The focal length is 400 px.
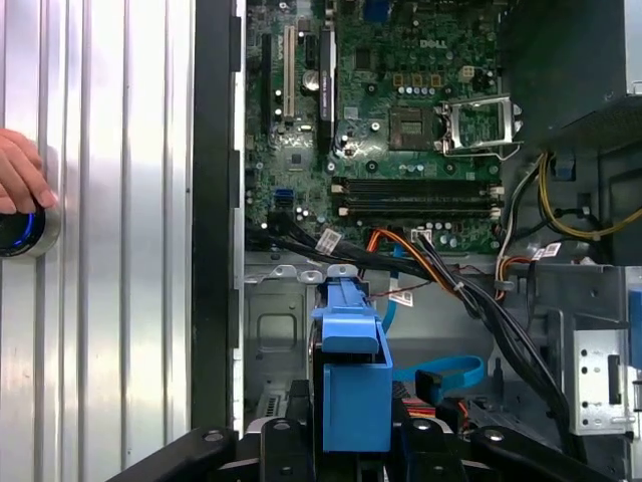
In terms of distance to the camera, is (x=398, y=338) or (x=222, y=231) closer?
(x=222, y=231)

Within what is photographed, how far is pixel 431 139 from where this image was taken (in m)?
0.377

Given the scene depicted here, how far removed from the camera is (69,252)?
379mm

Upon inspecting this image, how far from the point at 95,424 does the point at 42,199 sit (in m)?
0.215

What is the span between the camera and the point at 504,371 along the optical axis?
0.332 metres

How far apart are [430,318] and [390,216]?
0.111 meters

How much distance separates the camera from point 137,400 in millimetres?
377

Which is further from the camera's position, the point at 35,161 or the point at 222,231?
the point at 35,161

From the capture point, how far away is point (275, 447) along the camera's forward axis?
10.1cm

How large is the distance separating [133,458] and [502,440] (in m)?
0.381

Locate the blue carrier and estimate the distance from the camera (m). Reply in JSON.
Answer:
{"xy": [351, 377], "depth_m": 0.115}

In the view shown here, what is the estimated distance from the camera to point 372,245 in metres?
0.332

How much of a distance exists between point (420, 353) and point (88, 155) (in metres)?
0.377

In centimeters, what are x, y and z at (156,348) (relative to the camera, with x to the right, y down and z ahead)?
(-15.5, 9.9, 37.9)

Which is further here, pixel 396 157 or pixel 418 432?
pixel 396 157

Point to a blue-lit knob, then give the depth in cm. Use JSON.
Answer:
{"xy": [20, 231], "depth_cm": 34.5}

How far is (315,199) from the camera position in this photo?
37.0cm

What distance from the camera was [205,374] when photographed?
0.207 m

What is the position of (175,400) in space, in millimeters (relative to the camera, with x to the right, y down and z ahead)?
(-137, 148, 378)
